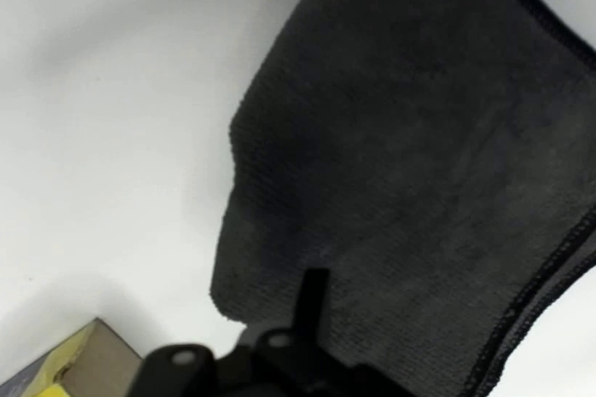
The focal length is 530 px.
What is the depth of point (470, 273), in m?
0.218
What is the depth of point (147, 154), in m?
0.206
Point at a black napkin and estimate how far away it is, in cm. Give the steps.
Position in the image: (458, 159)
Opposite edges: (272, 48), (543, 310)
Apparent size = sqrt((543 - 272)**2 + (310 - 48)**2) = 377 px
Actual size ~ 15.3 cm
Depth = focal length * actual size / apparent size = 530 * 15.3 / 377 = 21.5 cm
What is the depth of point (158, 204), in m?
0.213
